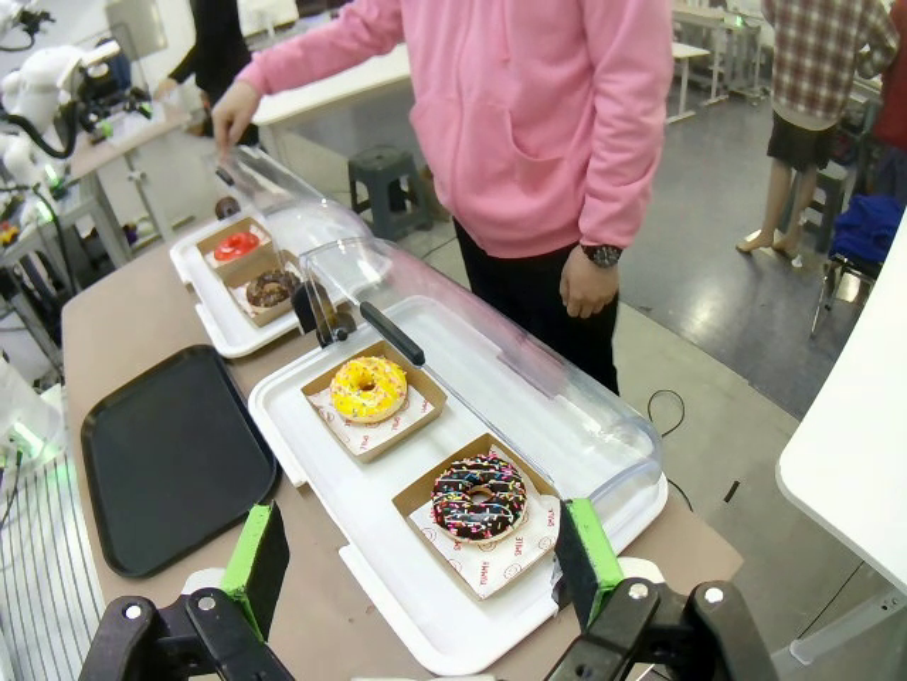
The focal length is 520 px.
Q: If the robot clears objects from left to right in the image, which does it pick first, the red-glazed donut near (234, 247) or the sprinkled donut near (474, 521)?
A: the red-glazed donut
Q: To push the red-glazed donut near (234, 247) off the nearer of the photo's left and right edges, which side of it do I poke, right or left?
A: right
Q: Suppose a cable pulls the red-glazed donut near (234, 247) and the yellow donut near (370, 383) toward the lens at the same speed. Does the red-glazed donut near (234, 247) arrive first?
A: no
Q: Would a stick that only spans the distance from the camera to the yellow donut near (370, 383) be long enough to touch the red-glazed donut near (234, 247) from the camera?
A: no
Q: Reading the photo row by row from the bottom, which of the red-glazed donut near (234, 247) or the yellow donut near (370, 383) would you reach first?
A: the yellow donut
